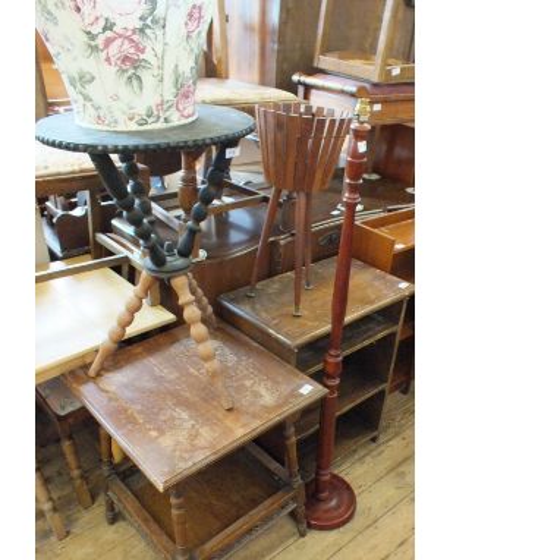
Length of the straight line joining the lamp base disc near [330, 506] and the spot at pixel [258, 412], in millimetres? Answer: 651 mm
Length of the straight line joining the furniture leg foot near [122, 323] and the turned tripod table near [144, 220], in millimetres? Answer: 351 mm
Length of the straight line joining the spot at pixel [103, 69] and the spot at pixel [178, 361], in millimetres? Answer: 966 mm
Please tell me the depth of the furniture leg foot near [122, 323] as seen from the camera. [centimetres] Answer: 209.3 cm
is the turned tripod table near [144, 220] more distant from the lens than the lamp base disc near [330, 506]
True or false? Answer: false
